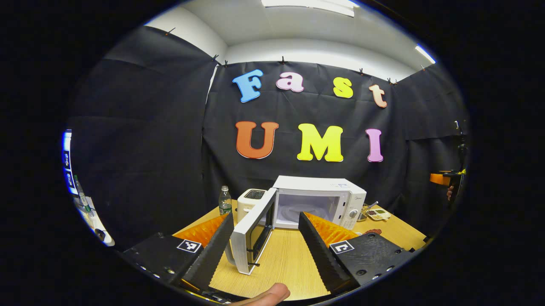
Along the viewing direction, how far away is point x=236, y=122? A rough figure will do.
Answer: 927 millimeters
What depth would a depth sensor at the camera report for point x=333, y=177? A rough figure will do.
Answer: 857 millimeters
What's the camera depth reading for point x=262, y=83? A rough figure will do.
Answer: 931 millimeters
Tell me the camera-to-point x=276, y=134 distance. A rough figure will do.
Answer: 906 millimeters
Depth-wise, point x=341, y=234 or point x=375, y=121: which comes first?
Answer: point x=341, y=234
